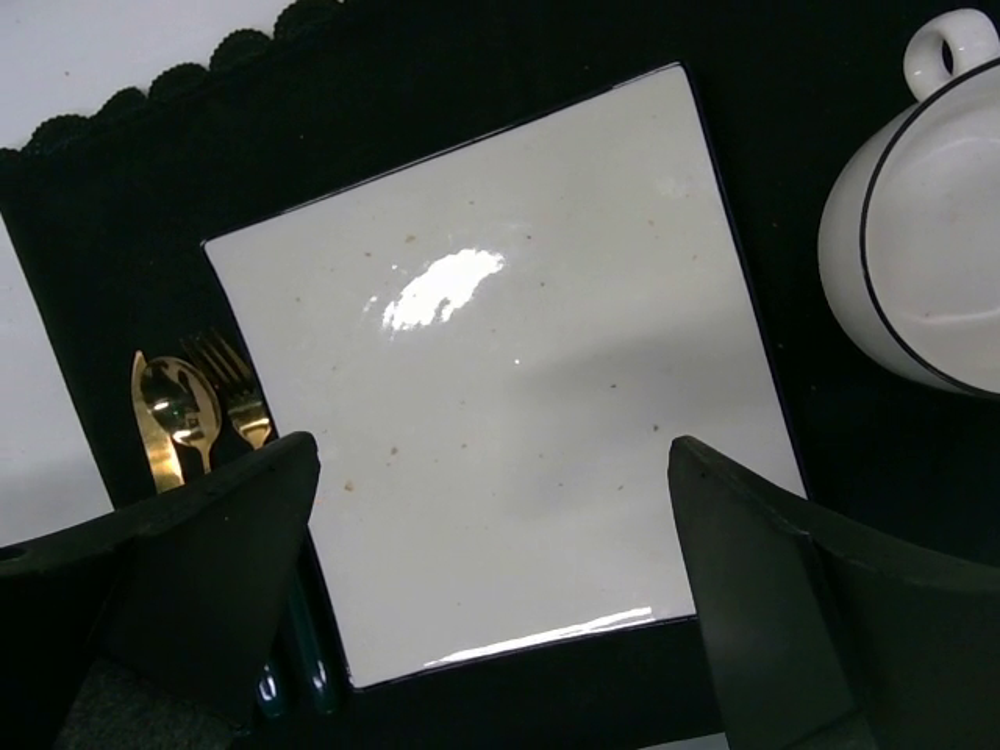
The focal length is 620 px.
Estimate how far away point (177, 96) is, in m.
0.286
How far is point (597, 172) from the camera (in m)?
0.239
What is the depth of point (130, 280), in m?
0.297
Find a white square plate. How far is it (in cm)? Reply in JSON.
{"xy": [494, 327], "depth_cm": 25.8}
